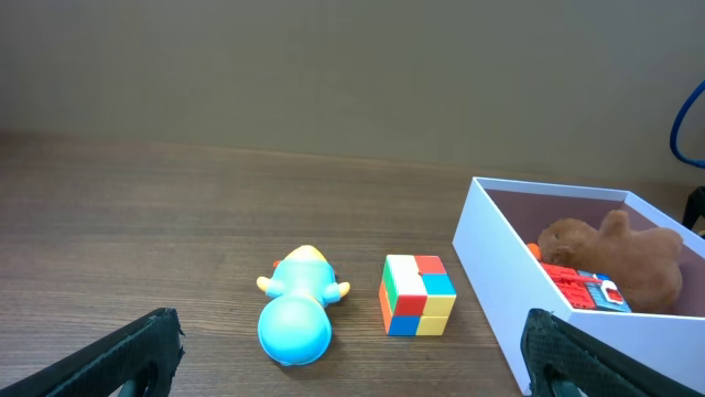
Prompt: To widen the gripper's gap from the colour cube near [416, 292], is a move to the left or to the right needed?
Options: right | left
Response: left

Prompt: Hey, the place where the blue duck toy near [294, 331] is: how would the colour cube near [416, 292] have to move to get there, in the camera's left/right, up/down and forward/back?
Options: left: 9.1 centimeters / down: 1.8 centimeters / back: 3.5 centimeters | right: 9.1 centimeters / down: 1.8 centimeters / back: 3.5 centimeters
Response: left: 9.1 centimeters / down: 1.8 centimeters / back: 3.5 centimeters

